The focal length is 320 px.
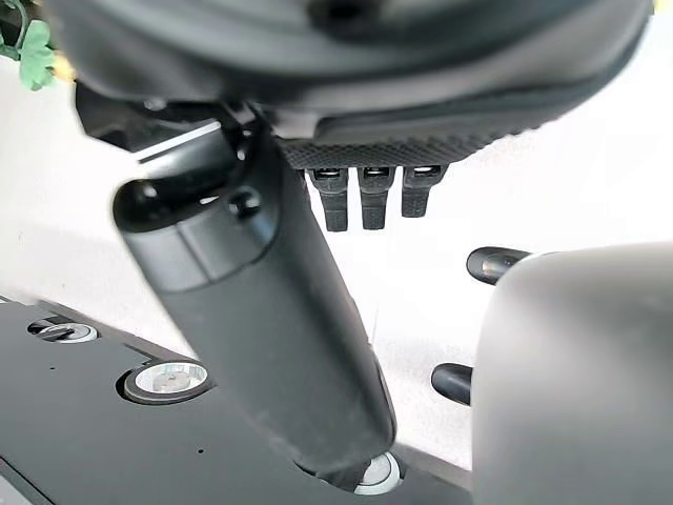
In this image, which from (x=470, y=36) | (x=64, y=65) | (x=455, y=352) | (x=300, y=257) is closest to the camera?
(x=470, y=36)

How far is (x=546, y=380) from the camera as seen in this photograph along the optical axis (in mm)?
80

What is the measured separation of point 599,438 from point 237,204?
0.292 ft

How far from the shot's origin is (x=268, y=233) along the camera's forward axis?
0.211ft

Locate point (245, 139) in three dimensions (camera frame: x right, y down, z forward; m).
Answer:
(-0.018, -0.024, 0.064)

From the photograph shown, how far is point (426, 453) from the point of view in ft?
1.852

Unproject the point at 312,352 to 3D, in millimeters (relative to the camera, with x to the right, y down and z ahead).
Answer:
(-5, 24, 80)

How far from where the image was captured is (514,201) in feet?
1.645

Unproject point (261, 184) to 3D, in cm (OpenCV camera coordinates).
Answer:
(-1.5, -1.5, 6.3)

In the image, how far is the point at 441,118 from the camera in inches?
2.49

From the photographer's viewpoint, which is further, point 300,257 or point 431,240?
point 431,240

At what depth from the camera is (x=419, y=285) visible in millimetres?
563

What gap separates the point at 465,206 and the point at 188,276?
0.537 meters

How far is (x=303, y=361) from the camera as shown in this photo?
0.257ft

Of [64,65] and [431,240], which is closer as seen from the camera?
[64,65]

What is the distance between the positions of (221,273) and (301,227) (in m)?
0.020

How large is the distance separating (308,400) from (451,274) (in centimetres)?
50.3

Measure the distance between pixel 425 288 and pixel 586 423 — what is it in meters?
0.501

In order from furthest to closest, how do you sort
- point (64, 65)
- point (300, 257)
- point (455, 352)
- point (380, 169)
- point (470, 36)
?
1. point (455, 352)
2. point (64, 65)
3. point (380, 169)
4. point (300, 257)
5. point (470, 36)

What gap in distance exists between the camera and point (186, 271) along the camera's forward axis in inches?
2.37

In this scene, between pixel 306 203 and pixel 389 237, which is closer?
pixel 306 203

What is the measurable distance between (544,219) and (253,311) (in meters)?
0.546

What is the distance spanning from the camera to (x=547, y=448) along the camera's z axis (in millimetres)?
74
